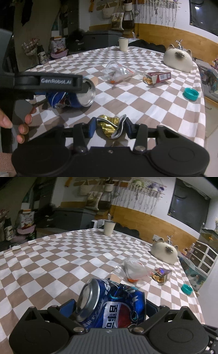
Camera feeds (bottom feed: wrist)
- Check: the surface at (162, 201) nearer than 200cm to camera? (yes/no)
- Yes.
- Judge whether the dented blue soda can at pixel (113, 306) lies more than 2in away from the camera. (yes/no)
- Yes.
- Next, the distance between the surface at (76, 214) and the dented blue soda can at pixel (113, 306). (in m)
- 1.60m.
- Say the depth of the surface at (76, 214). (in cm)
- 129cm.
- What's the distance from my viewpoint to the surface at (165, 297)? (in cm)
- 25cm.
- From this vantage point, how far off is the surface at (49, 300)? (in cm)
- 16cm.
